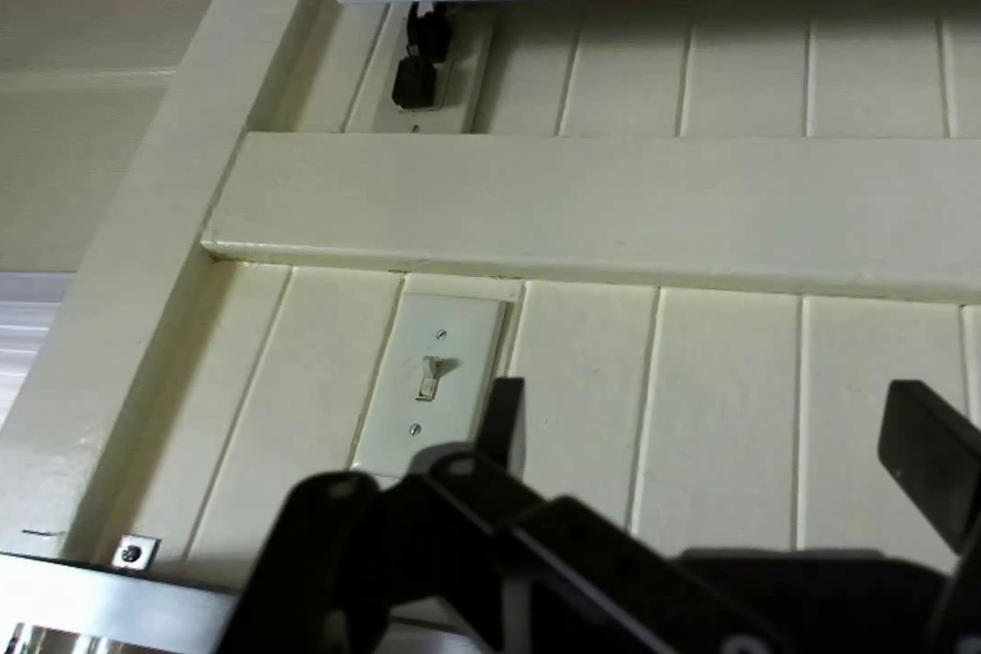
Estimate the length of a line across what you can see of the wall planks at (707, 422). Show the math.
Actual size ≈ 8.1 cm
Edge pixels: (644, 419), (796, 428)
Size in the image = √((796 − 644)² + (428 − 419)²) = 152 px
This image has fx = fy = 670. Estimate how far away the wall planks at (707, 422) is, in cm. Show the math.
Depth = focal length × actual size / size in the image = 670 × 8.1 / 152 = 35.7 cm
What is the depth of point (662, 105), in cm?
45.8
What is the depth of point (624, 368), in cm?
38.5
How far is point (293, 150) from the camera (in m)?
0.472
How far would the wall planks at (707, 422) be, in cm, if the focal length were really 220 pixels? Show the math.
Depth = focal length × actual size / size in the image = 220 × 8.1 / 152 = 11.7 cm
